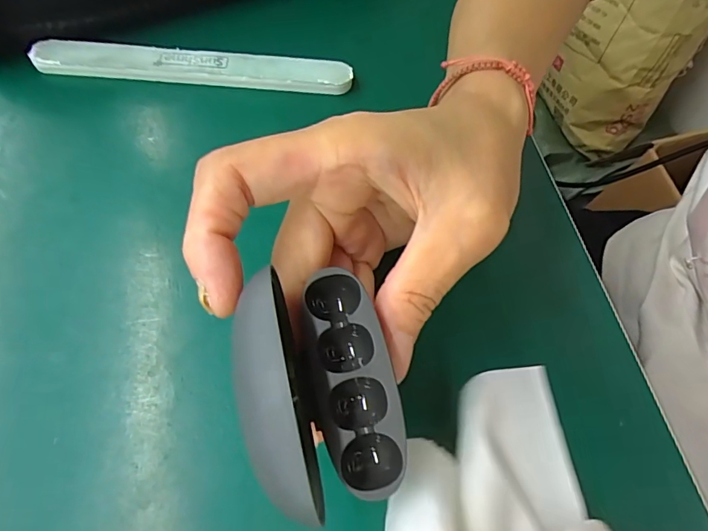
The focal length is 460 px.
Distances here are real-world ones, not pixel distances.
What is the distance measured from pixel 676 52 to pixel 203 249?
0.981 m

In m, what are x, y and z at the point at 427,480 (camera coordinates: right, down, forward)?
(0.021, 0.062, 0.133)

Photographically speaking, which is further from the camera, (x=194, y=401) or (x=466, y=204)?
(x=194, y=401)

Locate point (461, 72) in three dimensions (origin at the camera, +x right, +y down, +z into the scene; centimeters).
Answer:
(4.8, -8.6, 20.4)

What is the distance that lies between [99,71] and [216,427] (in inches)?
8.03

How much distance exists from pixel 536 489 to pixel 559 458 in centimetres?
1.8

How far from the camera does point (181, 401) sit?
181 millimetres

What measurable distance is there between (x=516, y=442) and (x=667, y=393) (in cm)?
16.9

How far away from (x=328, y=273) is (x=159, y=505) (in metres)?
0.106

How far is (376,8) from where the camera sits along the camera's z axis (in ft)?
1.051

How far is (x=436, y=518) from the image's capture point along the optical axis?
0.121 meters

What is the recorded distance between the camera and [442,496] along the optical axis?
12.7cm

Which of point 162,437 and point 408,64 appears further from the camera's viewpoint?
point 408,64

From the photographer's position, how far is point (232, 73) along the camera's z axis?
0.832 feet

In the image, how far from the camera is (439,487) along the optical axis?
0.130 m

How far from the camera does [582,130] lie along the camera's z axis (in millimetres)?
919

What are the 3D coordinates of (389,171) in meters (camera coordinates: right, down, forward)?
(0.011, -0.030, 0.144)

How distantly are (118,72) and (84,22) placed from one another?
1.43 inches

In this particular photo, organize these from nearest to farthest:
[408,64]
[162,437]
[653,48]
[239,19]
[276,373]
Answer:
1. [276,373]
2. [162,437]
3. [239,19]
4. [408,64]
5. [653,48]

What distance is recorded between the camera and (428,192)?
15.0 cm

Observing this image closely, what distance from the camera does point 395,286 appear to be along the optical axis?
14.9cm

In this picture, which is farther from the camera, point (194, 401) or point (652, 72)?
point (652, 72)

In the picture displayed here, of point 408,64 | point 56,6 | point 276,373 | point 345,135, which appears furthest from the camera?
point 408,64
